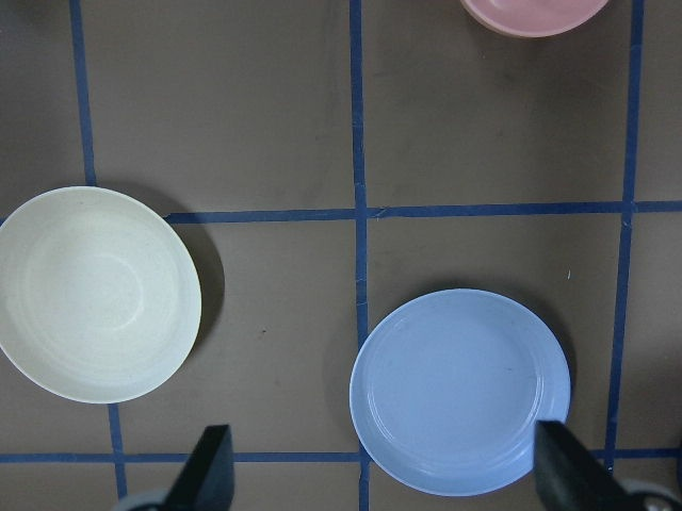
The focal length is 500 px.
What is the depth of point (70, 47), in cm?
43.9
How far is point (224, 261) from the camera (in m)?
0.46
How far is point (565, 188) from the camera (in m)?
0.45
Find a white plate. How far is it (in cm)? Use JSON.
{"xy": [458, 373], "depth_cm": 47.2}
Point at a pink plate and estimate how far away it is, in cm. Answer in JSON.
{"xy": [522, 18], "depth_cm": 41.2}
